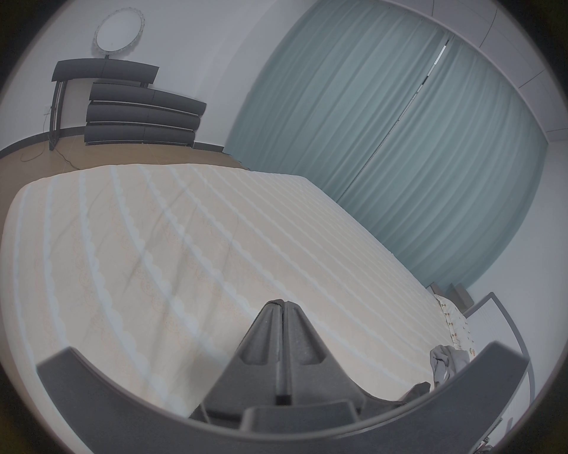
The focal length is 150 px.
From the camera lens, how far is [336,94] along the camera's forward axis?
1.12m

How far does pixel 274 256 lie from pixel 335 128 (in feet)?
4.66

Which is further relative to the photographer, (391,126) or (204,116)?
(204,116)

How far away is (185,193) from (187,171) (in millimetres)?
116

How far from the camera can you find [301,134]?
139.9cm

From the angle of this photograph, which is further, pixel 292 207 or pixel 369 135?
pixel 369 135

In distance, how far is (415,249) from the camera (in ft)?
3.72

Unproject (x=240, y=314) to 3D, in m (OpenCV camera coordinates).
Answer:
(-0.062, 0.125, 0.198)

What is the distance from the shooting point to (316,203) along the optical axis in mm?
816

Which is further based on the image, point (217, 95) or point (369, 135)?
point (217, 95)

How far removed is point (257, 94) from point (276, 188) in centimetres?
169.8

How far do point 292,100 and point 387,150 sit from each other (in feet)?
3.54

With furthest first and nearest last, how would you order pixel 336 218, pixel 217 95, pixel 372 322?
pixel 217 95 → pixel 336 218 → pixel 372 322

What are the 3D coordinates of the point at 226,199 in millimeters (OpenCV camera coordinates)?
(-154, -76, 396)

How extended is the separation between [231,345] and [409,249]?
1.58 metres

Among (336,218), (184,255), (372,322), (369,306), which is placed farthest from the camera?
(336,218)

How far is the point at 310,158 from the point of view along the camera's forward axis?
4.653ft

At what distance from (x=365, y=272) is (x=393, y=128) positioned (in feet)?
4.20

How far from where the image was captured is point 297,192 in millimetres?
771

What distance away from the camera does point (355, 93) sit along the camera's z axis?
1.04 meters

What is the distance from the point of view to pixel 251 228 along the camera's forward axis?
35.9cm

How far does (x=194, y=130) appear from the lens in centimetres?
142.7

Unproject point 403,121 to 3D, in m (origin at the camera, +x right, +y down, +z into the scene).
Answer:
(1.013, -0.894, 0.922)
